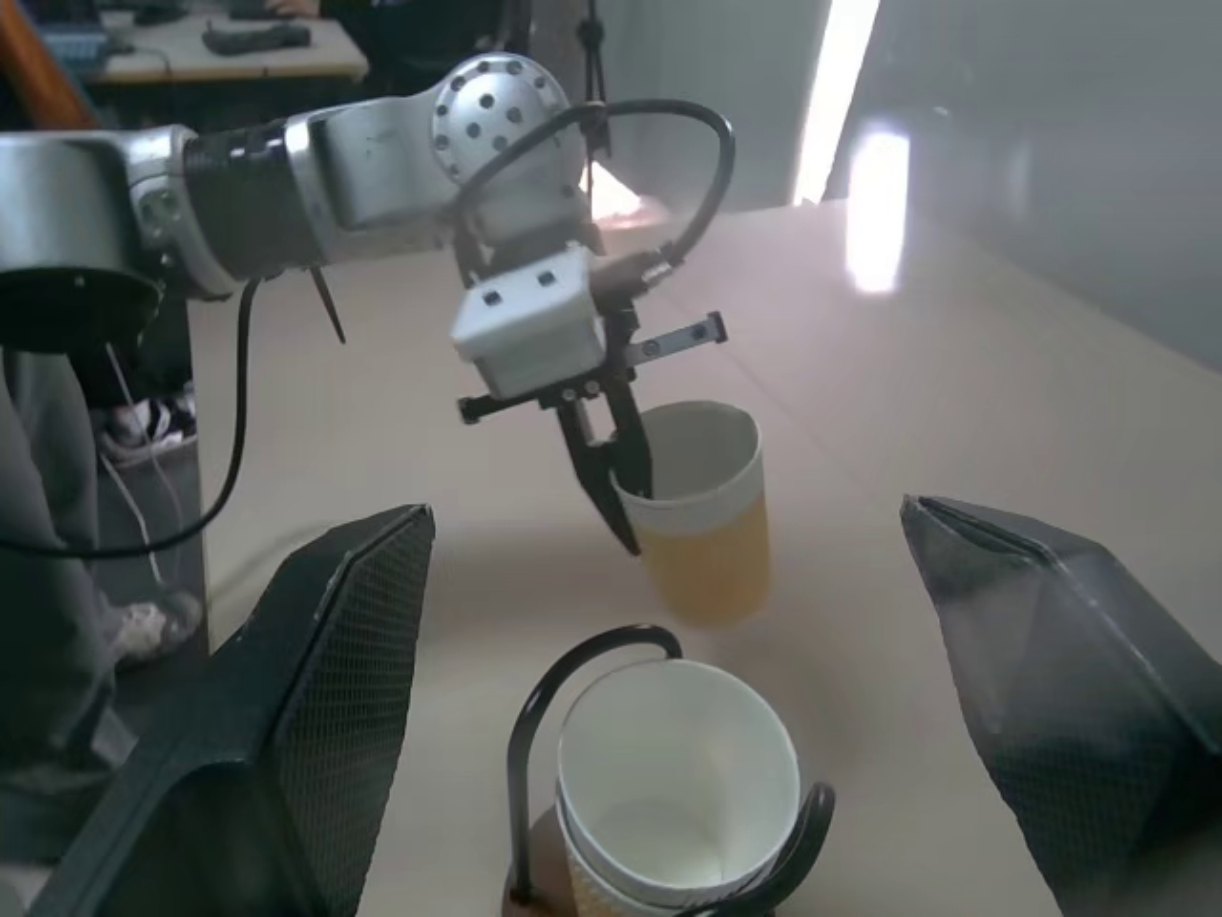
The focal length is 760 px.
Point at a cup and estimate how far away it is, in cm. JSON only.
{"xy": [701, 526], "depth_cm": 30.2}
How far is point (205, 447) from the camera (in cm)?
48.3
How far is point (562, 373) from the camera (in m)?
0.252
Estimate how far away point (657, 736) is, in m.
0.271
